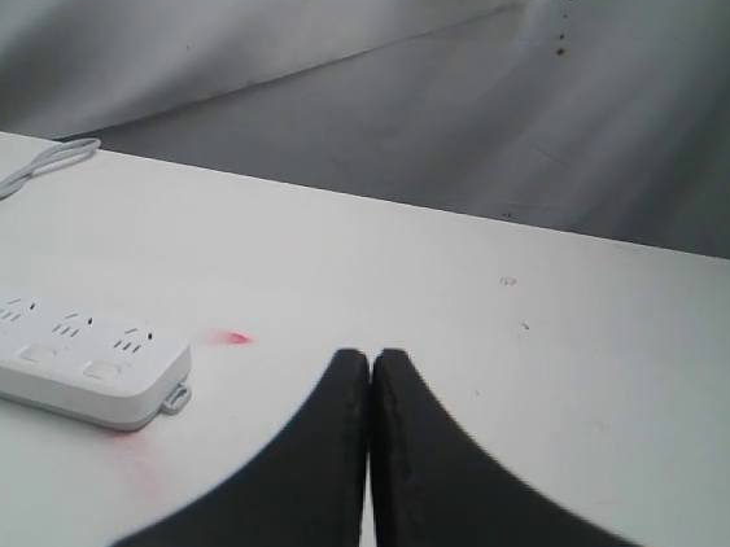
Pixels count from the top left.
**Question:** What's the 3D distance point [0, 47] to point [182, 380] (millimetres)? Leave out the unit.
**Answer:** 782

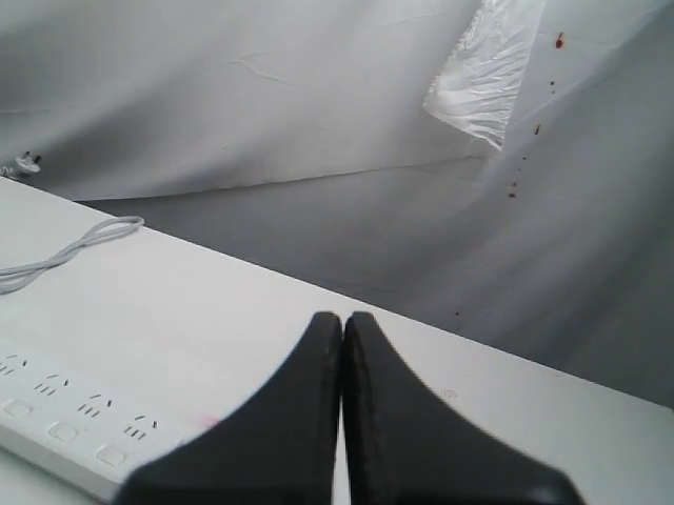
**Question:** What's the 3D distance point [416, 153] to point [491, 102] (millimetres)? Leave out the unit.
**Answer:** 151

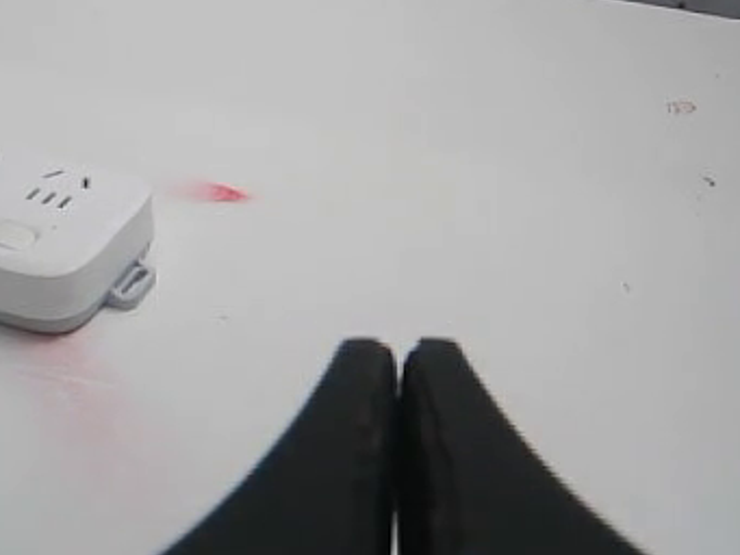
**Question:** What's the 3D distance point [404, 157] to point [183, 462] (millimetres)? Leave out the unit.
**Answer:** 205

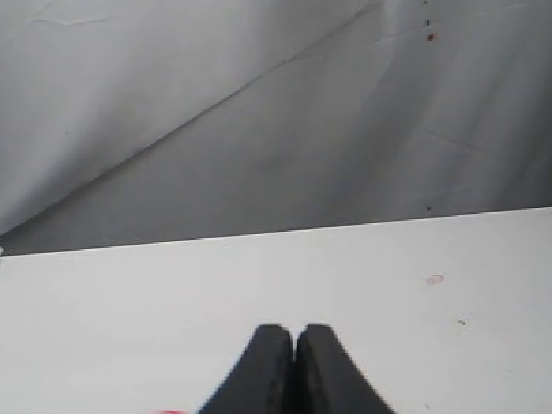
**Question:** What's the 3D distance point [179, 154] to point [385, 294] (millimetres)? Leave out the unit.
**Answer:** 493

